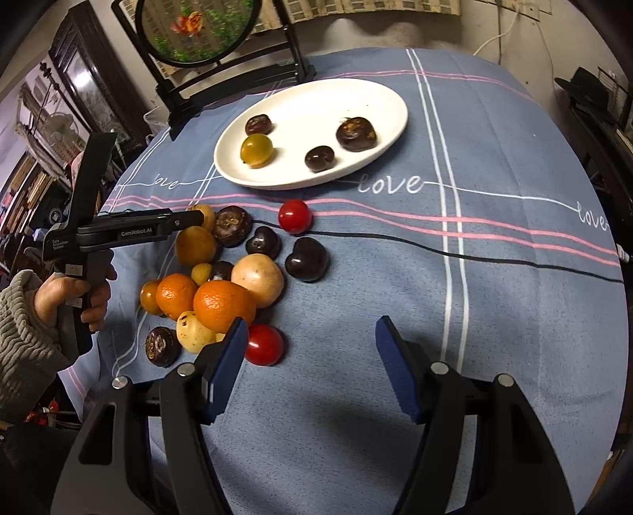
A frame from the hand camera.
closest to lens, pixel (167, 153) or the orange @ (224, 306) - the orange @ (224, 306)
camera-to-red tomato @ (264, 344) distance - 16 centimetres
distance from the orange @ (224, 306) to the red tomato @ (264, 344) - 4 centimetres
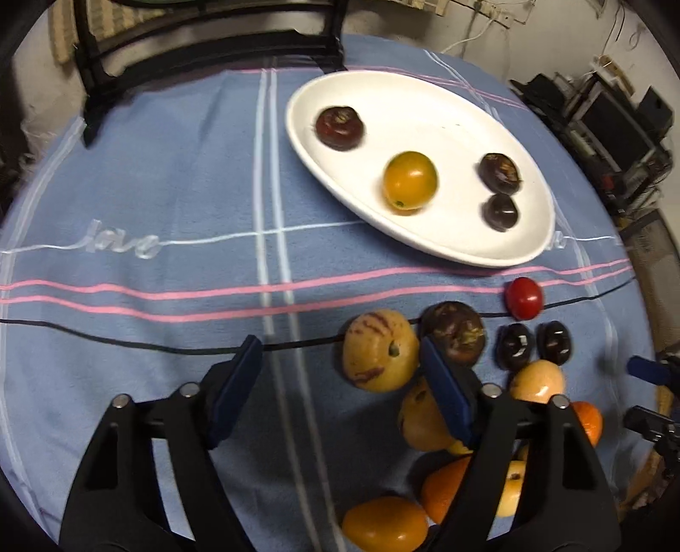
closest to lens, pixel (350, 265) or the yellow streaked fruit @ (379, 356) - the yellow streaked fruit @ (379, 356)
camera-to-pixel (269, 477) distance - 10 centimetres
distance from the yellow streaked fruit @ (379, 356) to pixel (274, 328) - 6 centimetres
